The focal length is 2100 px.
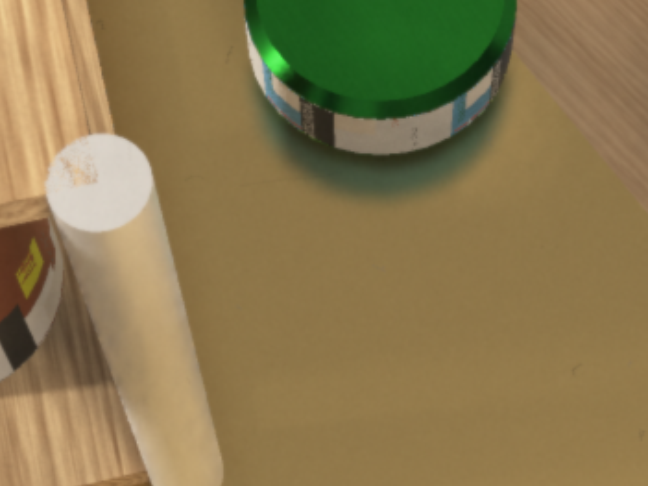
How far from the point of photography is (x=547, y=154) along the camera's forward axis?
0.664 meters

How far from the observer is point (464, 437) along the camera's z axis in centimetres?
63.0

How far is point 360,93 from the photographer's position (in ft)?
2.081

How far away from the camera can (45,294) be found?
2.003 ft
